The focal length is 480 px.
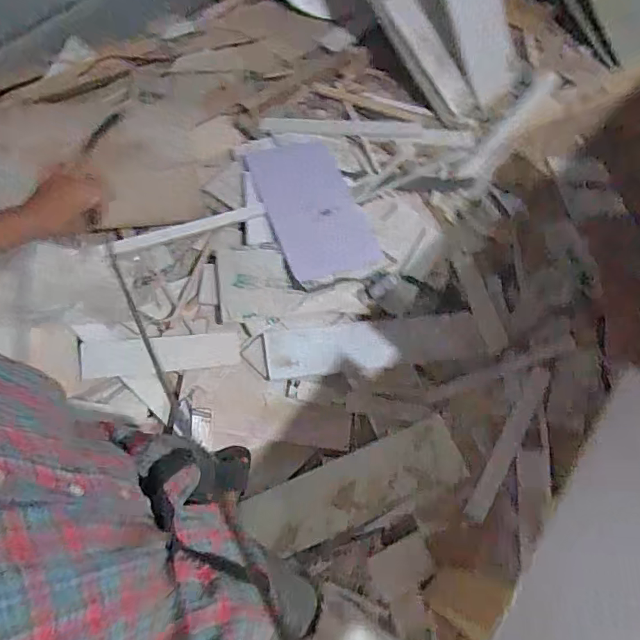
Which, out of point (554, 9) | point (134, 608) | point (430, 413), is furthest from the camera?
point (554, 9)

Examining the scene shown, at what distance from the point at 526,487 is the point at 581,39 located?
5.403 feet

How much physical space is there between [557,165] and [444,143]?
0.406 meters

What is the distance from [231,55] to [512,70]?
3.413 ft

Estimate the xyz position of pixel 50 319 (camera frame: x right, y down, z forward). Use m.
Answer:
(-0.723, -0.001, 1.300)

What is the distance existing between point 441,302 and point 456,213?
1.110 feet

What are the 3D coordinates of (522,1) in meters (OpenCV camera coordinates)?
(0.756, -1.186, 1.805)

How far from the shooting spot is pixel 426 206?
1688mm

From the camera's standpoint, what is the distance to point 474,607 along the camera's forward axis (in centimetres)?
118.2

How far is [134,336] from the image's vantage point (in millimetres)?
1367

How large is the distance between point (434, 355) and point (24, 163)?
56.73 inches

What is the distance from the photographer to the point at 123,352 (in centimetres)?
136.0

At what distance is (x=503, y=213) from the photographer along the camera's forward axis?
1662 millimetres

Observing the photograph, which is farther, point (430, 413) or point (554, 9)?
point (554, 9)

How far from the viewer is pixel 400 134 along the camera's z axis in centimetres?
179.9

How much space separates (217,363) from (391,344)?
526 mm

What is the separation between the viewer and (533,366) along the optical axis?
4.745 ft

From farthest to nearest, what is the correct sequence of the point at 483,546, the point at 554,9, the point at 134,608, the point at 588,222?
the point at 554,9 → the point at 588,222 → the point at 483,546 → the point at 134,608

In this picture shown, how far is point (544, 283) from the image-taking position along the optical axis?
1532 mm

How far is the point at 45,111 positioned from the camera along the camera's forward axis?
64.52 inches

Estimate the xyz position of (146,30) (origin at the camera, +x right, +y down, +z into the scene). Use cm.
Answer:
(-65.7, -109.6, 183.5)

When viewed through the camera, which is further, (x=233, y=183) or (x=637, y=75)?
(x=637, y=75)
